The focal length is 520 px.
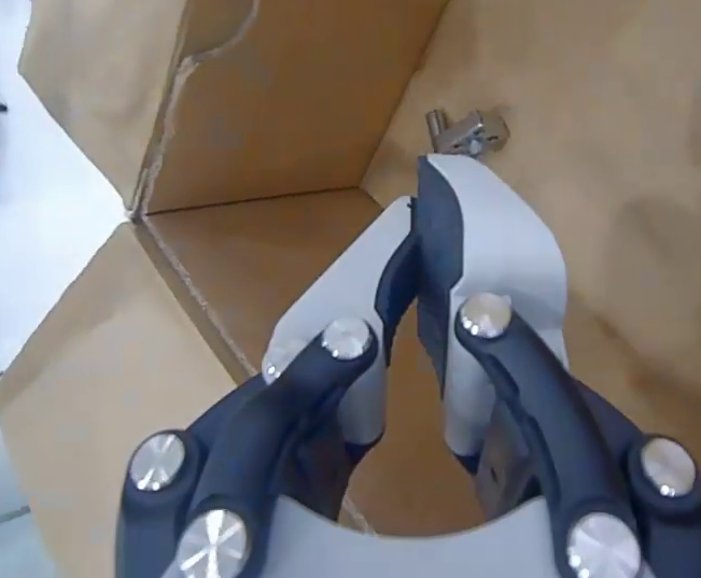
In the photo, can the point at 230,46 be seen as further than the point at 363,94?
No

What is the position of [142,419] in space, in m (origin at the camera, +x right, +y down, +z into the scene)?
(-0.086, 0.053, 0.239)

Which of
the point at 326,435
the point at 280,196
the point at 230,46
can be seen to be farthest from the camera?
the point at 280,196

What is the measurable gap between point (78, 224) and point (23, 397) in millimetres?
2183

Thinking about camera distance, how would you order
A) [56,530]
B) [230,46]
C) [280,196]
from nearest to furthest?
[230,46]
[56,530]
[280,196]

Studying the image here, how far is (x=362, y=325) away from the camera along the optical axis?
0.093m

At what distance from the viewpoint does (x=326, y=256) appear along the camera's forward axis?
293mm

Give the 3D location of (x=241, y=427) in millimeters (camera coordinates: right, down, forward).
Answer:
(-15, 19, 79)

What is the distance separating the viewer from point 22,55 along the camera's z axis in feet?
0.932

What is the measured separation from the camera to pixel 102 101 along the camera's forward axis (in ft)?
0.813

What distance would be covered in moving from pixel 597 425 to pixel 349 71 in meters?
0.243

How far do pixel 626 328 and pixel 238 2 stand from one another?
24.1cm

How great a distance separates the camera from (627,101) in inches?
8.62

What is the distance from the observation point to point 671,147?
0.211m

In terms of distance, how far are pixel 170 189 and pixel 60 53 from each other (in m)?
0.090

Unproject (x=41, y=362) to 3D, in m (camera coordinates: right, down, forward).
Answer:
(-0.149, 0.034, 0.276)

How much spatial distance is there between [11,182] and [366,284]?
3082 millimetres

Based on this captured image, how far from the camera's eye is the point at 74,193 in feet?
7.223

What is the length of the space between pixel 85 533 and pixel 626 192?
286mm

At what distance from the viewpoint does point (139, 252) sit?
256 millimetres

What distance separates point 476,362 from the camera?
8.6 cm

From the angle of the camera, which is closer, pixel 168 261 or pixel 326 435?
pixel 326 435
